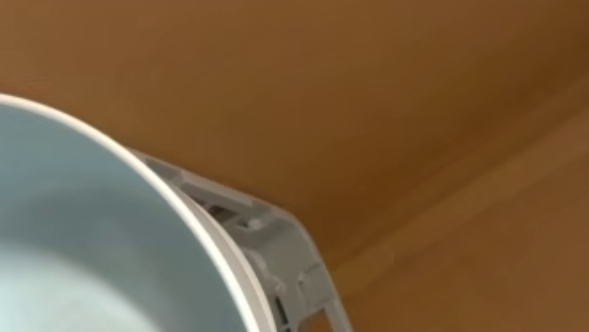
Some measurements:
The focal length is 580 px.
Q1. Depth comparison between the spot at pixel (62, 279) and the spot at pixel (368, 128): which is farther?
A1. the spot at pixel (368, 128)

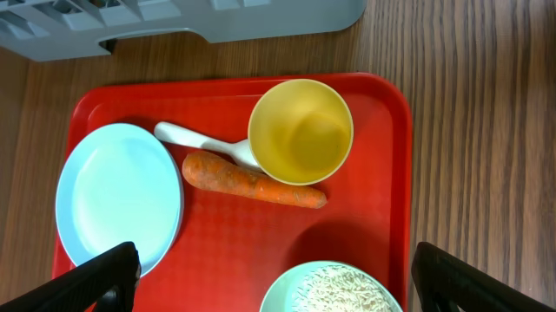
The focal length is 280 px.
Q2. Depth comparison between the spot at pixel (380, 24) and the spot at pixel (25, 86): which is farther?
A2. the spot at pixel (25, 86)

